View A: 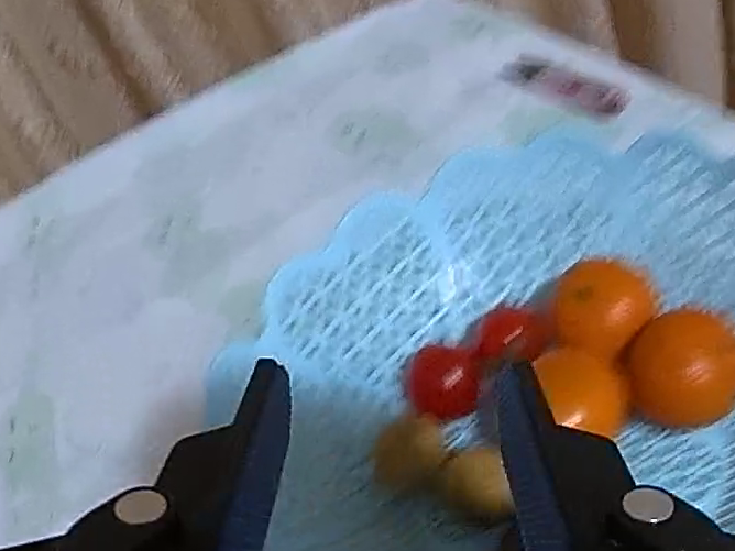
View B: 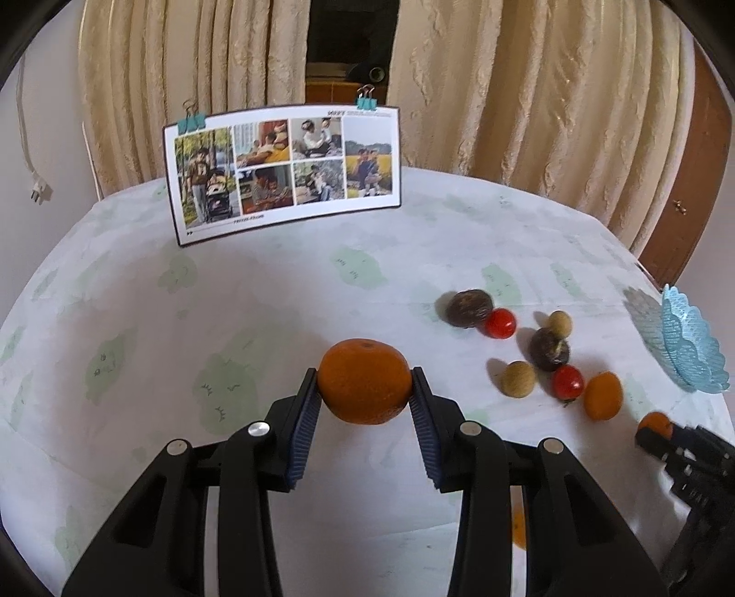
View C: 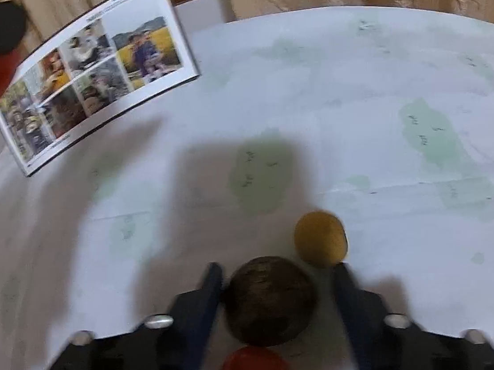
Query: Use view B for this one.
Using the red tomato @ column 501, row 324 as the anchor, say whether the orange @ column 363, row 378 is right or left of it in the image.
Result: left
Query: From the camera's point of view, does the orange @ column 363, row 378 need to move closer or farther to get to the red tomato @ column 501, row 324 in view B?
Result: farther
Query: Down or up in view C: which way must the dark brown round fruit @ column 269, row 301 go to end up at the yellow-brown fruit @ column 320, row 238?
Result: up
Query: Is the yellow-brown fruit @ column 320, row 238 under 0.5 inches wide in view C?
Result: no
